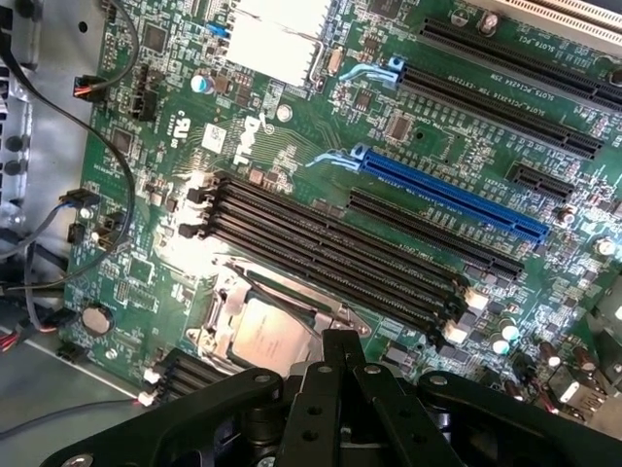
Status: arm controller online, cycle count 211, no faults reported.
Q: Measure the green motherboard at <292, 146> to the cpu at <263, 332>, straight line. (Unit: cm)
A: 10.6 centimeters
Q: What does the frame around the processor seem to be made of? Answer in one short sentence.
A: It seems to be made of metal.
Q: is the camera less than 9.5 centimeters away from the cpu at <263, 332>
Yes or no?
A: No
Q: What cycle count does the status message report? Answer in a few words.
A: 211 cycles
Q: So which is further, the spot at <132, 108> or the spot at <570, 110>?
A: The spot at <132, 108>
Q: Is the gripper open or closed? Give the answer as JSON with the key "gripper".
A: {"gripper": "closed"}
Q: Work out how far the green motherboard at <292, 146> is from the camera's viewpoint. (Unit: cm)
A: 19.5 centimeters
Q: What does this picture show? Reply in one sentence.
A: A black robot gripper is positioned over a green computer motherboard with memory slots, expansion slots and a processor in its socket.
